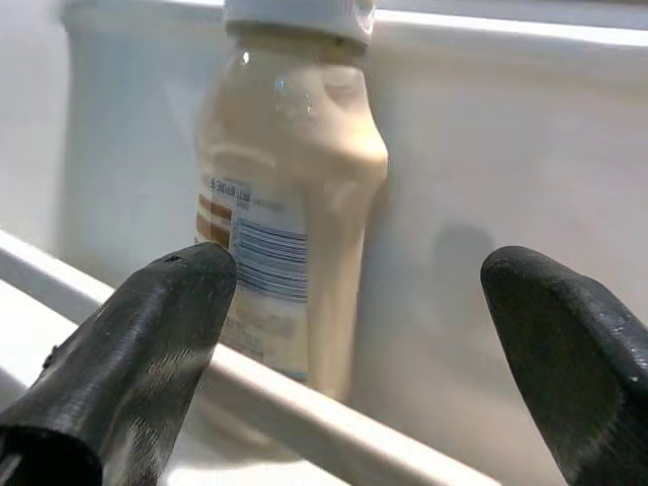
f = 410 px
Prompt: the camera and the door seen at column 304, row 400 more than 7 centimeters apart?
Response: Yes.

Prompt: From the viewpoint of this shot, is the white cap seen at column 298, row 16 under 3.8 centimeters away?
Response: No.

Prompt: Which is the far one, the spot at pixel column 238, row 113 or the spot at pixel column 586, row 379? Tell me briefly.
Response: Farther: the spot at pixel column 238, row 113

Prompt: How far does the spot at pixel column 254, row 249 lie from the point of view of this shot? Tell me briefly.
Response: About 10.5 centimeters.

Prompt: I'm wondering how far the spot at pixel column 254, row 249 is from the white cap seen at column 298, row 16. Tell me briefly.
Response: Somewhere around 5.6 centimeters.

